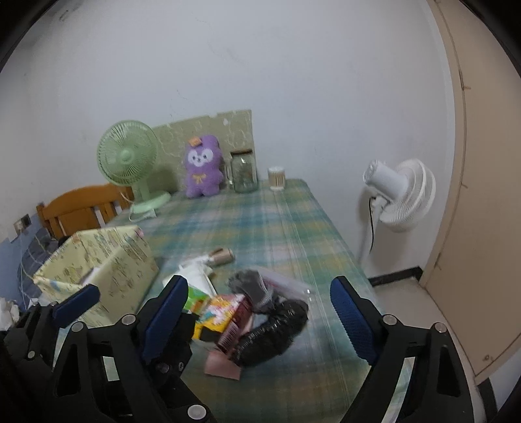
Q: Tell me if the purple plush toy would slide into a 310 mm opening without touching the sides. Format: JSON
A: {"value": true}
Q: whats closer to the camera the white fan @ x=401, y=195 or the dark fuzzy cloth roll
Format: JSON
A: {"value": "dark fuzzy cloth roll"}
